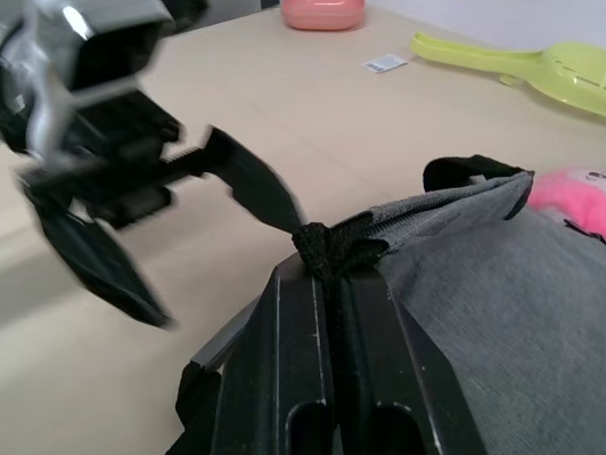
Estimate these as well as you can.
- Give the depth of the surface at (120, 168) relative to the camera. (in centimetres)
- 19.7 centimetres
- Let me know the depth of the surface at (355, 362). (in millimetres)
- 65 millimetres
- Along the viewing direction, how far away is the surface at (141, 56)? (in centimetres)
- 18.3 centimetres
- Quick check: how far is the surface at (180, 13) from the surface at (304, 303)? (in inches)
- 6.3 inches
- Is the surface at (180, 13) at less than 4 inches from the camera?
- no
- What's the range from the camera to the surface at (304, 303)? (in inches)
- 2.9 inches
